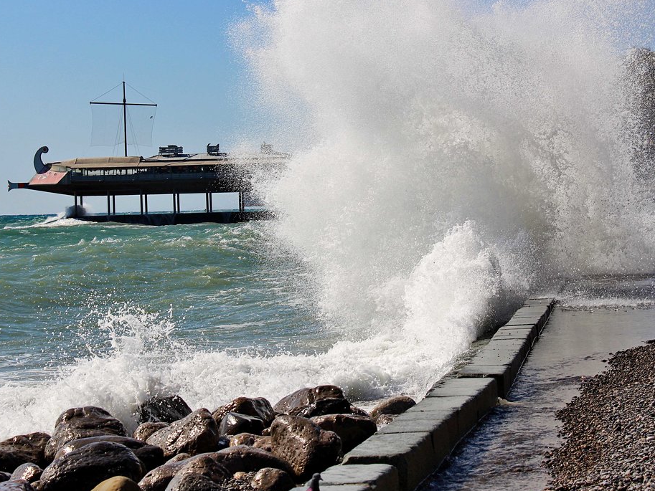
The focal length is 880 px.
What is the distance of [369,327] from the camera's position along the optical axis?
31.9 feet

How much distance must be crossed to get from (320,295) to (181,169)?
140 feet

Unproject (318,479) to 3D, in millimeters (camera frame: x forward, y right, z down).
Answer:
(2772, -27, 743)

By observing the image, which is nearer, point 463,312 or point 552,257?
point 463,312

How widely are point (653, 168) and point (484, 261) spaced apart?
34.2ft

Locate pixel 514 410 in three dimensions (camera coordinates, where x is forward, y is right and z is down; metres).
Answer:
(4.61, 0.98, 0.87)

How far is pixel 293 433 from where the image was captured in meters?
4.56

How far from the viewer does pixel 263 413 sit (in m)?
5.95

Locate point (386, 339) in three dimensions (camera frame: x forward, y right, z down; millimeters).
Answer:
(8147, 546, 874)

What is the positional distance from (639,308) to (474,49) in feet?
20.8

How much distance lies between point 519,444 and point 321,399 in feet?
6.44

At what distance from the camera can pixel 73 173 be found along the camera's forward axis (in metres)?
55.3

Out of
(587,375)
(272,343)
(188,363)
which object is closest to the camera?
(587,375)

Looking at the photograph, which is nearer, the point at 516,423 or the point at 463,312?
the point at 516,423

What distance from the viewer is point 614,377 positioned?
5.02m

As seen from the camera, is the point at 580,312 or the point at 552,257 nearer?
the point at 580,312

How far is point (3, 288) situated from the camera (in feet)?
53.9

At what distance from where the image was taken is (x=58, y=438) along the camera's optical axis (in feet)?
17.8

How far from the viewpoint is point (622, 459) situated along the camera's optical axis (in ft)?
10.9

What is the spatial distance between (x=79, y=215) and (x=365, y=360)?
52.3 meters

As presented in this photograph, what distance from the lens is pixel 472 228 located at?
10.0 meters

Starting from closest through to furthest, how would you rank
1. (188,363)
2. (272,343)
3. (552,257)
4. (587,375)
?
(587,375), (188,363), (272,343), (552,257)

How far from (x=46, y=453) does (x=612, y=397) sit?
3311 millimetres
